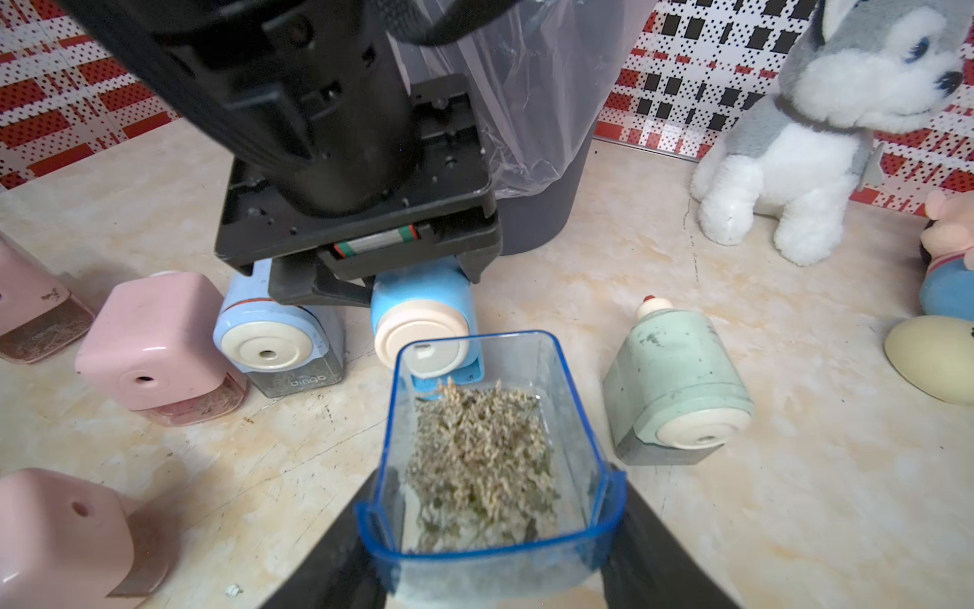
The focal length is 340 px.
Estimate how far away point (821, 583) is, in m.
0.200
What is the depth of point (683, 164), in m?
0.508
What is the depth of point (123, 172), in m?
0.443
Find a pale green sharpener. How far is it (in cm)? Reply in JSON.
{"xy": [677, 398], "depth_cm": 18.3}
